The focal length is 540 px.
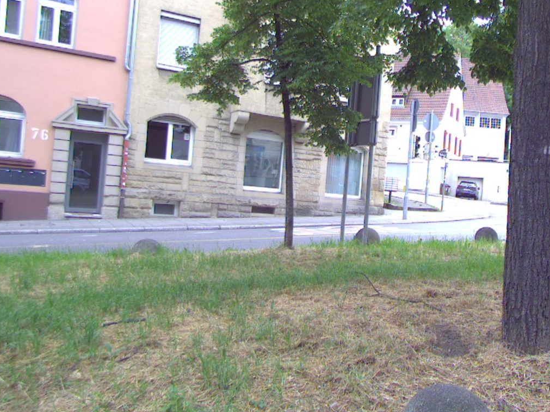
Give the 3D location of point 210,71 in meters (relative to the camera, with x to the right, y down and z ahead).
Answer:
(-0.92, -1.90, 7.93)

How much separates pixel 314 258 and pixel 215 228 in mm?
7634

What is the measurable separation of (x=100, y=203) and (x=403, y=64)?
518 inches

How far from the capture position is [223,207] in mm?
18649

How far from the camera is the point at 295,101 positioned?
886 centimetres

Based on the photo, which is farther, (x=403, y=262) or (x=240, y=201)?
(x=240, y=201)

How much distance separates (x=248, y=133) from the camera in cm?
1929

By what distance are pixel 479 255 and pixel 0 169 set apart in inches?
547

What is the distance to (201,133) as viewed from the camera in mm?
18248

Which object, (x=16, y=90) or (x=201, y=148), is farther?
(x=201, y=148)

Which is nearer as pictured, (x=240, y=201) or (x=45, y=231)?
(x=45, y=231)

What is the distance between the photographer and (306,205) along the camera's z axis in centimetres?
1999

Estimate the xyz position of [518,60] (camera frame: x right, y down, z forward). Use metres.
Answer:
(1.83, -1.05, 3.86)

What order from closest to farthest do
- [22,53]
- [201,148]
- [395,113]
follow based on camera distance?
[22,53] < [201,148] < [395,113]

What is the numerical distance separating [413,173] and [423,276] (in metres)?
41.9

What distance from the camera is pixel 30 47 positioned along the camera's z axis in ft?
52.7

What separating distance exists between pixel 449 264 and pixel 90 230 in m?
9.91

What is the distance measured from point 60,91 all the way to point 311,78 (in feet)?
37.9

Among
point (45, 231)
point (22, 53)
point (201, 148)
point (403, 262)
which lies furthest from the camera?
point (201, 148)

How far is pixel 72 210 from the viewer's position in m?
16.7

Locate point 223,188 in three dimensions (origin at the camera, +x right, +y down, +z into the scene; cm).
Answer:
(-172, -57, 1865)

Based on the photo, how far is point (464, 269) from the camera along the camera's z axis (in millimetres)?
6278

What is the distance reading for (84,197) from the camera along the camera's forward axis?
17207mm
